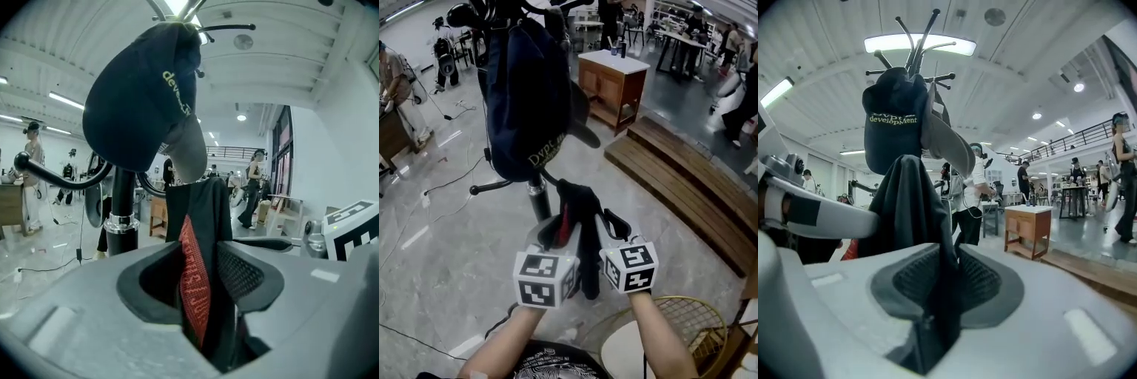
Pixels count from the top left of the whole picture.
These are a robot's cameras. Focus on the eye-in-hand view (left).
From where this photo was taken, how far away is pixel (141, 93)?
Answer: about 0.080 metres
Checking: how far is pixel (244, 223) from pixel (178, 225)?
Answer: about 2.500 metres
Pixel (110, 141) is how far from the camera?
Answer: about 0.093 metres
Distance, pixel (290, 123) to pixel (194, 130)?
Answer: about 4.177 metres
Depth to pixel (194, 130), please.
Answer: about 0.187 metres
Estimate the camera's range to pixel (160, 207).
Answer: about 1.781 metres
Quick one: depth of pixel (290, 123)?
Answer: about 2.298 metres
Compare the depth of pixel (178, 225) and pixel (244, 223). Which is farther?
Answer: pixel (244, 223)
